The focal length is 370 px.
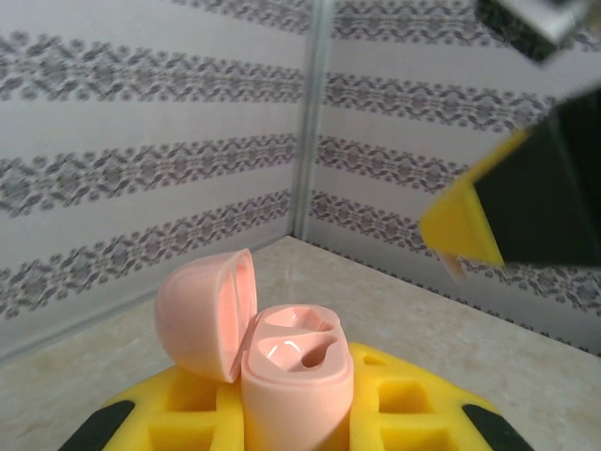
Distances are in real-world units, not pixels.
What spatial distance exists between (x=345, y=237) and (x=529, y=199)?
2.452 ft

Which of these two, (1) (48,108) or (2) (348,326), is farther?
(2) (348,326)

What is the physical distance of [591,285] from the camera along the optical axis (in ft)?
2.017

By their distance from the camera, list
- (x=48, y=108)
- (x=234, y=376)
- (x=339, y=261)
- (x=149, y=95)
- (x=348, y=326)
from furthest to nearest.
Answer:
(x=339, y=261), (x=348, y=326), (x=149, y=95), (x=48, y=108), (x=234, y=376)

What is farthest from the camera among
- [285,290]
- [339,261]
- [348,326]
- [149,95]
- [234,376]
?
[339,261]

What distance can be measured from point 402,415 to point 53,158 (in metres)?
0.520

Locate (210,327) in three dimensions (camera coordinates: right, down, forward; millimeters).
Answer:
(-15, 17, 64)

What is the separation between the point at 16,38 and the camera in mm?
392

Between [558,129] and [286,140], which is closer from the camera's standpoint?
[558,129]

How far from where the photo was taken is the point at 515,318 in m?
0.698

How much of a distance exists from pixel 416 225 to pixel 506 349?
0.953 feet

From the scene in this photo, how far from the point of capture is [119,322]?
1.760 feet

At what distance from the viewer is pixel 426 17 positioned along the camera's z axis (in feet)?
2.163

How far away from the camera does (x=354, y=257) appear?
0.880 metres

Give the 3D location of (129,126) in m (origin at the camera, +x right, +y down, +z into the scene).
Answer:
(-0.235, -0.145, 0.523)

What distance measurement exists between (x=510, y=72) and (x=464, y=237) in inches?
23.52

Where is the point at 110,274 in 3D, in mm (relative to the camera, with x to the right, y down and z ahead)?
(-284, 71, 567)

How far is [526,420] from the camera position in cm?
44.7

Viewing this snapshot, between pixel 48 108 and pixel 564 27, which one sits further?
pixel 48 108

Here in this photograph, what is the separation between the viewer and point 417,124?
0.718 meters

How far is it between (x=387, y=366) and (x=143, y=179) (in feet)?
1.845

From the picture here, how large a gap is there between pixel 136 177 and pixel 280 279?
30.9cm

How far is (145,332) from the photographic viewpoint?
1.723 feet
